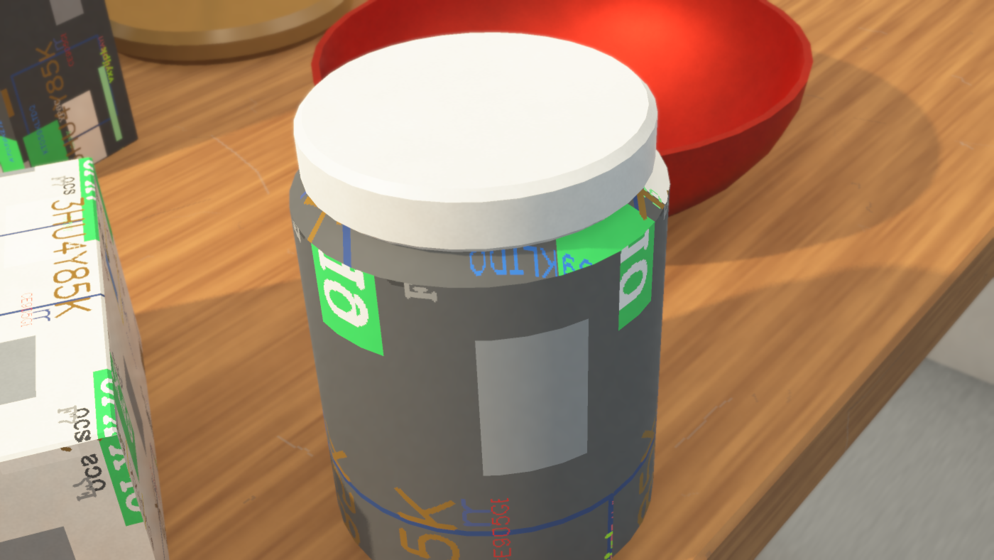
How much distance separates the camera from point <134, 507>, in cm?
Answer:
Point <134, 507> sits about 25.8cm away.
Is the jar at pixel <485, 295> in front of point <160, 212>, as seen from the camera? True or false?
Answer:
True.
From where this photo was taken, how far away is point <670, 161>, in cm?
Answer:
Estimated at 36.8cm.
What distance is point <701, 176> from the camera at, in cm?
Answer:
The camera is 37.9cm from point <701, 176>.
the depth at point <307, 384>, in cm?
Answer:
Looks like 36.7cm.
